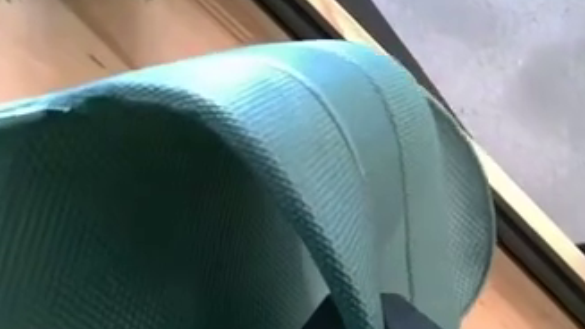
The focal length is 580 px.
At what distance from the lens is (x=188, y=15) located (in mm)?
411

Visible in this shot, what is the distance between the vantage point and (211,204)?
0.443 ft

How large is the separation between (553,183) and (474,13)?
45.7 cm

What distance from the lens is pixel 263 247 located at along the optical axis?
0.14 metres

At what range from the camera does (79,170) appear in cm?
11.9

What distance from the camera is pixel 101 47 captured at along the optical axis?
1.298 feet

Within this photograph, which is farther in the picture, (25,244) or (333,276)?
(25,244)

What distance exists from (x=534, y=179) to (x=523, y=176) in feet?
0.10

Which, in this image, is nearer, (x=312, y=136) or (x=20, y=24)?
(x=312, y=136)

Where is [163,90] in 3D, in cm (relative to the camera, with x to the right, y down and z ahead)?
(-1.9, -1.1, 8.9)

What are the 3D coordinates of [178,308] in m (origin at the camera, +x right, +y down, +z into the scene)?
(-0.027, 0.034, 0.135)

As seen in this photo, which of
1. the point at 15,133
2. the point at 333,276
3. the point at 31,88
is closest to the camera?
the point at 333,276

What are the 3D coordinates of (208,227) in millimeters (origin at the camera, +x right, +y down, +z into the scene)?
(-19, 15, 136)

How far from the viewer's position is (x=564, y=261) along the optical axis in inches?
15.96

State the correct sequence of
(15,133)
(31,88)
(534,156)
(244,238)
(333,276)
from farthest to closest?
1. (534,156)
2. (31,88)
3. (244,238)
4. (15,133)
5. (333,276)

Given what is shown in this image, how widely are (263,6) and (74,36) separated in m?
0.13

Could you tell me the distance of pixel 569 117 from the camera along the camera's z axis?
1.44 metres

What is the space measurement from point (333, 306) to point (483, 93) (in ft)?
4.61

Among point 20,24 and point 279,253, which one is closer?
point 279,253

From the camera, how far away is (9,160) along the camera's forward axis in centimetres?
11.0

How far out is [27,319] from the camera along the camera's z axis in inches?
4.66

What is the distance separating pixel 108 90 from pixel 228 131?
0.080ft
